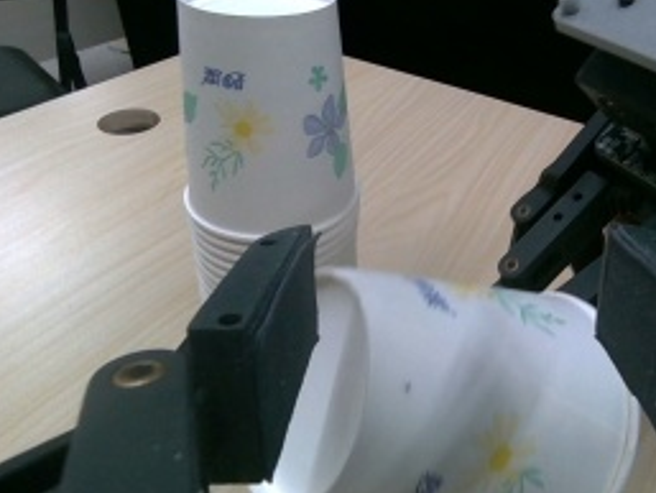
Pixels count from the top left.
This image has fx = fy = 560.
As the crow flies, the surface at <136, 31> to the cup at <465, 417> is 1631 mm.
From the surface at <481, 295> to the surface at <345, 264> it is 118 mm.
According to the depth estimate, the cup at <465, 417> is 111 mm from the camera.
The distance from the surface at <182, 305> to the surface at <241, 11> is 193 mm.
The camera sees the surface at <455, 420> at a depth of 110 mm.
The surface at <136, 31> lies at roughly 1531 mm from the camera.
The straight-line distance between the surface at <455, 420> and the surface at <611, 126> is 128 mm.
